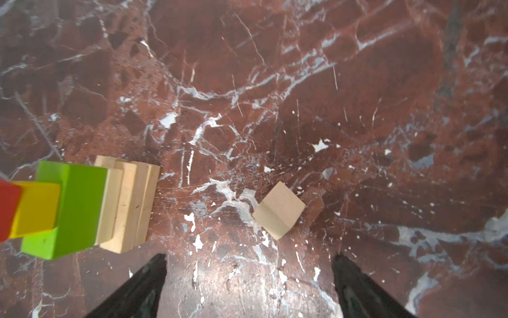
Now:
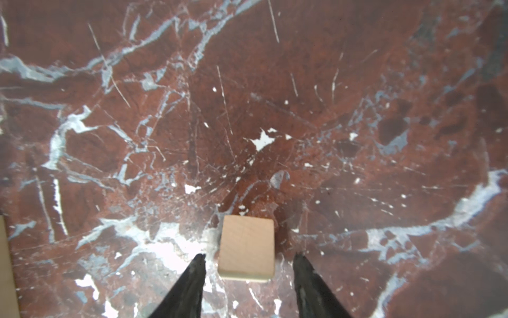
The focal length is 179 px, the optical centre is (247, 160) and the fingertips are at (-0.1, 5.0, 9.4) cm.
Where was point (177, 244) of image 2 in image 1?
[251, 204]
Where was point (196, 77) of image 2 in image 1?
[283, 104]
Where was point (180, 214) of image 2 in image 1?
[257, 184]
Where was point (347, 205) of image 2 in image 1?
[380, 202]
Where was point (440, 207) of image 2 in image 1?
[469, 221]
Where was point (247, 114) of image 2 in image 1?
[312, 128]
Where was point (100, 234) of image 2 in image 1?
[207, 188]
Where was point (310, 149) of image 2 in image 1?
[354, 156]
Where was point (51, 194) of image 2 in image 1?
[188, 158]
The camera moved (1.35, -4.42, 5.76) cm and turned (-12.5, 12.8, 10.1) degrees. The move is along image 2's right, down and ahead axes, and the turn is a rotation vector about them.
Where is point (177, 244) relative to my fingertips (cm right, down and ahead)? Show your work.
In image 1: (251, 204)
Lens distortion: small
Without the rotation = (251, 204) rotated by (12.5, -12.8, -10.1) degrees = (215, 167)
Disparity in y = 167 − 244 = -77 px
Pixels from centre = 167 − 160 = 7 px
Depth = (focal length × move down − pixels from centre × move ahead) / disparity = (179 × (-4.42) − 7 × 5.76) / (-77) = (-791.18 − 40.32) / (-77) = -831.5 / (-77) = 10.8 cm
Right of the camera ≈ -4.2 cm
Down from the camera ≈ 4.7 cm
Offset = (right, down, depth) − fingertips = (-4.2, 4.7, 10.8) − (-0.1, 5.0, 9.4) = (-4.1, -0.3, 1.4) cm
Between the fingers? maybe
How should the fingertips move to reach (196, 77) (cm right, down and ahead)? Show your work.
In image 1: (283, 104)
Lens distortion: small
Without the rotation = (283, 104) rotated by (12.5, -12.8, -10.1) degrees = (229, 56)
Disparity in x = 229 − 196 = 33 px
Pixels from centre = 229 − 247 = -18 px
Depth = (focal length × move right − pixels from centre × move ahead) / disparity = (179 × 1.35 − (-18) × 5.76) / 33 = (241.65 − (-103.68)) / 33 = 345.33 / 33 = 10.5 cm
Right of the camera ≈ -3.0 cm
Down from the camera ≈ -4.5 cm
Offset = (right, down, depth) − fingertips = (-3.0, -4.5, 10.5) − (-0.1, 5.0, 9.4) = (-2.9, -9.5, 1.1) cm
Between the fingers? no
